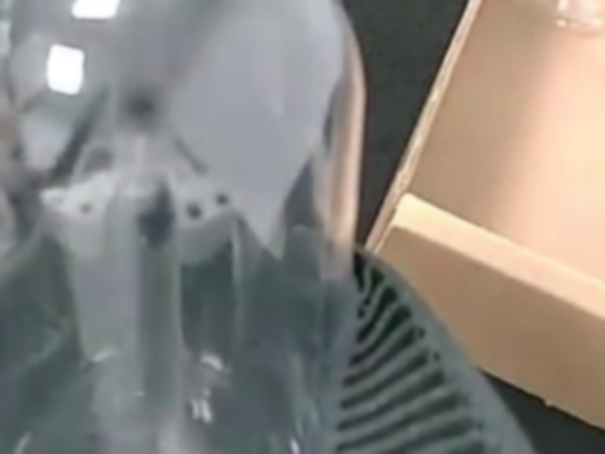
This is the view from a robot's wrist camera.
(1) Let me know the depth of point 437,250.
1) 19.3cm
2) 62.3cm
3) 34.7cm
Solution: 1
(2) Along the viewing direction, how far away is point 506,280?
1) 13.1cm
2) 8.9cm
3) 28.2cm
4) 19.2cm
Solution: 4
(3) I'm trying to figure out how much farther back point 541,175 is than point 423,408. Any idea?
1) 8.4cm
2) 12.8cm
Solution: 2
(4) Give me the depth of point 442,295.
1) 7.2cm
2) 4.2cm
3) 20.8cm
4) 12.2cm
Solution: 3
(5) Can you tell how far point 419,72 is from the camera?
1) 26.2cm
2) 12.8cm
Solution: 1
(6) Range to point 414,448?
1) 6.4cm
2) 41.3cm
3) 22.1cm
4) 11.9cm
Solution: 4
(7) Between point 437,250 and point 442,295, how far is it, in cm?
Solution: 1.8cm
